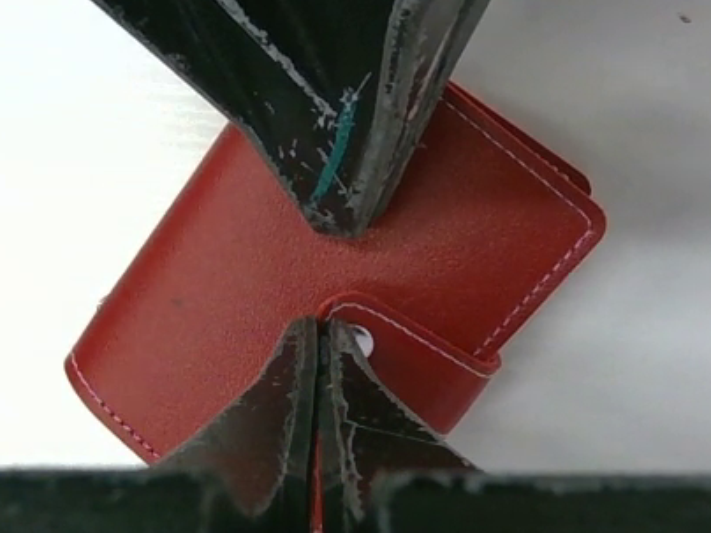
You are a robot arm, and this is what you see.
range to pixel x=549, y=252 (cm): 14.7
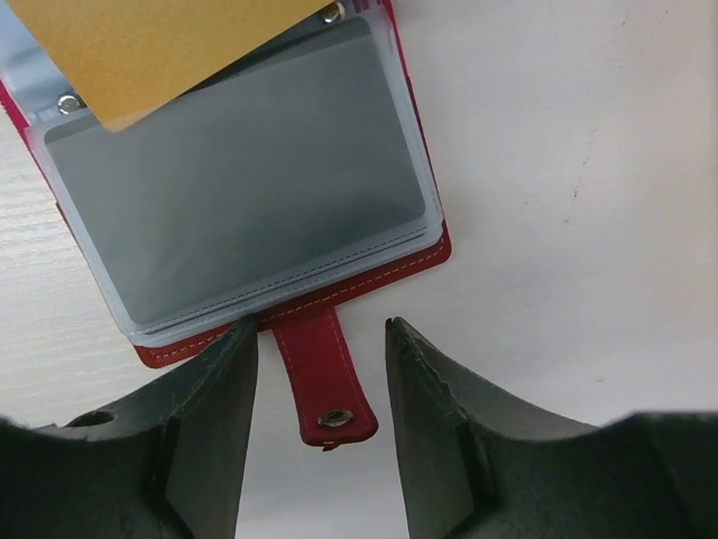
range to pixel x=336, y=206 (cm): 12.8
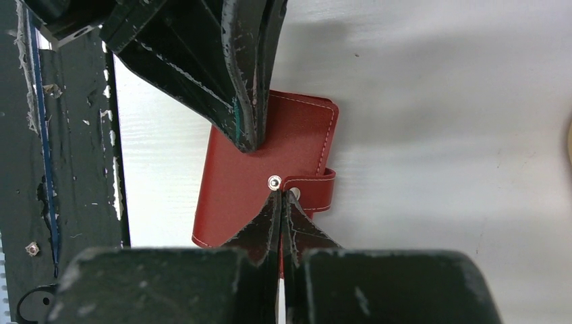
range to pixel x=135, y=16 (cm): 9.6
